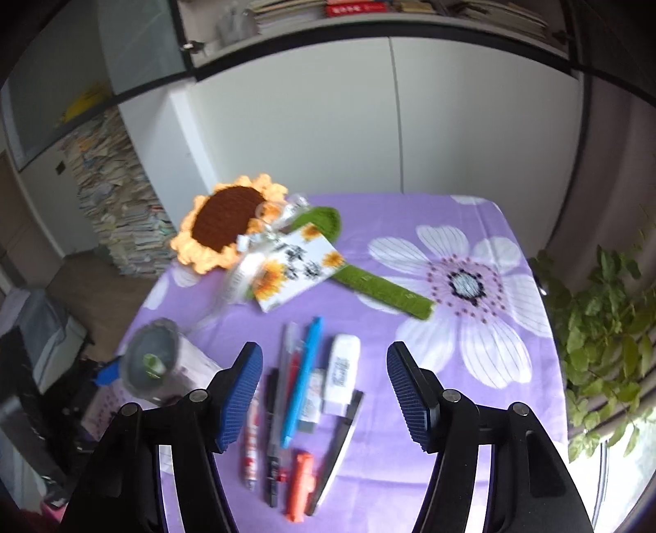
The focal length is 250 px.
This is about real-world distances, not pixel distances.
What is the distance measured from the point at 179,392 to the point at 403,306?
0.738 feet

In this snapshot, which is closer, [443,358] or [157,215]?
[443,358]

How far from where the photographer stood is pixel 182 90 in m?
0.452

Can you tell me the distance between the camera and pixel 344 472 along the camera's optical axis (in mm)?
166

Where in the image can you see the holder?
(154, 361)

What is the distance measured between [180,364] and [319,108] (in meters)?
0.588

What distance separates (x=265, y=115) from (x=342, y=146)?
0.709ft

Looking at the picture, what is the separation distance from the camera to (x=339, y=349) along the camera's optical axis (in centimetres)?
22.9

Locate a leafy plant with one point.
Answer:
[607, 328]

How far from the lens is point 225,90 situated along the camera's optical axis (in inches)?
18.68

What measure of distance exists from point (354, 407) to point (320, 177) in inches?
23.38

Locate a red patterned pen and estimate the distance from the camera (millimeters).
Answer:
(250,443), 185 millimeters

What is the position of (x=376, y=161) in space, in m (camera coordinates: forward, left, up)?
(0.582, -0.129, 0.302)

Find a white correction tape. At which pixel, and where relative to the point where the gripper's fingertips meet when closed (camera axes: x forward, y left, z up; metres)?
(342, 369), offset (0.087, -0.014, -0.043)

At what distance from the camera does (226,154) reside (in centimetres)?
62.6

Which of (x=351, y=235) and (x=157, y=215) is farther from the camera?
(x=157, y=215)

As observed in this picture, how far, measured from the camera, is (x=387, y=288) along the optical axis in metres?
0.265

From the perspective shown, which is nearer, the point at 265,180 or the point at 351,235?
the point at 351,235

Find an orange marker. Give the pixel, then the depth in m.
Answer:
[299,488], 0.152 m

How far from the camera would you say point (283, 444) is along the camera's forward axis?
178 millimetres

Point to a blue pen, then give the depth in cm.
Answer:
(301,381), 21.9 cm

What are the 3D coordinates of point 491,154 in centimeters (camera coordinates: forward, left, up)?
(48.2, -42.1, 32.0)

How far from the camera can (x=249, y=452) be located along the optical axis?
0.586 feet
